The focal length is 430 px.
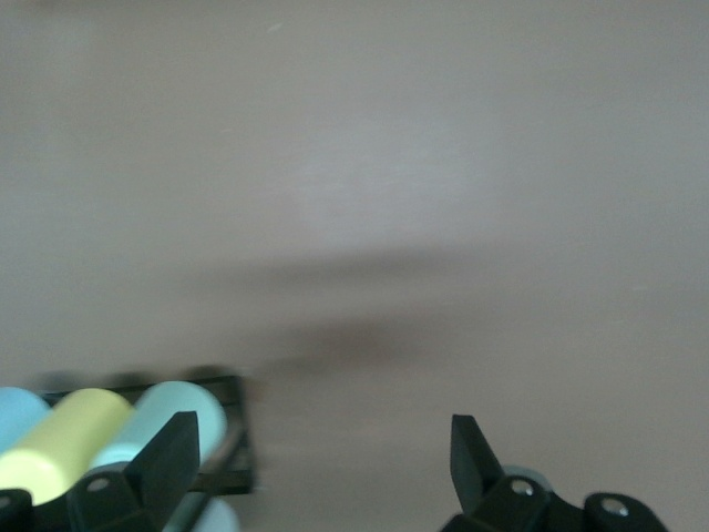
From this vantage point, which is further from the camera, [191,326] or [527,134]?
[191,326]

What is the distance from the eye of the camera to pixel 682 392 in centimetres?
44.6

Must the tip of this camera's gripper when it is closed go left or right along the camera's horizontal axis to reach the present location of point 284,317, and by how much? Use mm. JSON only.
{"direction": "left", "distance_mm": 66}

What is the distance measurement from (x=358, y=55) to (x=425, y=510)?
0.48 meters

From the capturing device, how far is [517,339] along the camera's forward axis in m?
0.45

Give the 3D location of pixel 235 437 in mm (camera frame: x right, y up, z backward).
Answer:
(-132, -183, -461)

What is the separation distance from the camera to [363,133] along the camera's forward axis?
42.3 centimetres

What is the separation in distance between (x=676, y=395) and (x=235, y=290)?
47.6cm

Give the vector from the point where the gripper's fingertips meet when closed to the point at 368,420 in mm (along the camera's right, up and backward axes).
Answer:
(23, -105, -298)

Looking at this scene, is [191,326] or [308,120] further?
[191,326]

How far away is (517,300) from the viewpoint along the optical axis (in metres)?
0.44

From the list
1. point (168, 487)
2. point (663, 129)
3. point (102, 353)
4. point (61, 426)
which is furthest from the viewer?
point (102, 353)

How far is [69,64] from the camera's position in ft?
1.39

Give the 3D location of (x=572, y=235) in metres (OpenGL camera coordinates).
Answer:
(0.216, 0.032, -0.429)

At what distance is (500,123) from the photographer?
41.8 centimetres

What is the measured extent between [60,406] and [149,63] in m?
0.33

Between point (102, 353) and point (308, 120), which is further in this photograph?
point (102, 353)

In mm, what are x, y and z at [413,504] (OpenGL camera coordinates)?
(63, -263, -472)

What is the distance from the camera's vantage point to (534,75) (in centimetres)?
41.1

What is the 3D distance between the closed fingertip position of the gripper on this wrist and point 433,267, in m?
0.29

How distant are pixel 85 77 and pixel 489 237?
0.44m

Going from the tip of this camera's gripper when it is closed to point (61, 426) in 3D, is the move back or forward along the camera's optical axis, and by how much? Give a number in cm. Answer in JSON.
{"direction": "forward", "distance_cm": 16.7}

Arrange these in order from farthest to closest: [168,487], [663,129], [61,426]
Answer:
[663,129], [61,426], [168,487]

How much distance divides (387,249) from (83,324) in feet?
1.10

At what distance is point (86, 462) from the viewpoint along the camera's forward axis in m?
0.32

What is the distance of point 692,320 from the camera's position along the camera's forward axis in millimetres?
436

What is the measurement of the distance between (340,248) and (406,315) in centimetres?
9.6
